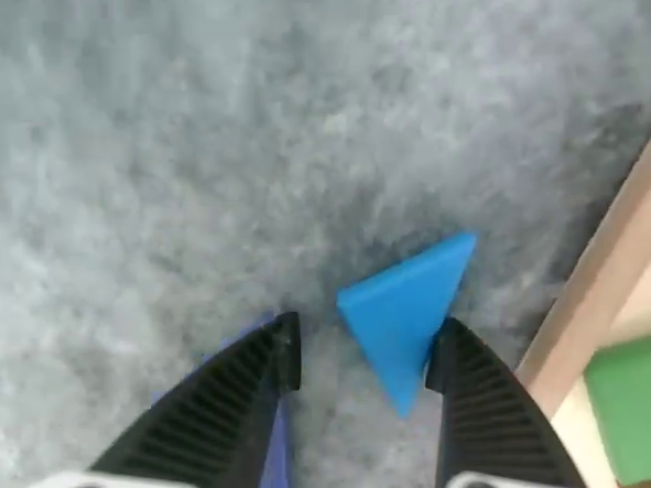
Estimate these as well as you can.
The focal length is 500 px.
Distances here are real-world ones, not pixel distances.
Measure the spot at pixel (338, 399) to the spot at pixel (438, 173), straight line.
6.8 cm

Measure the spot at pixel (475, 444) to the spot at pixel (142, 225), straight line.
9.3 cm

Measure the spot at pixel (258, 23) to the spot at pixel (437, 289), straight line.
7.2 cm

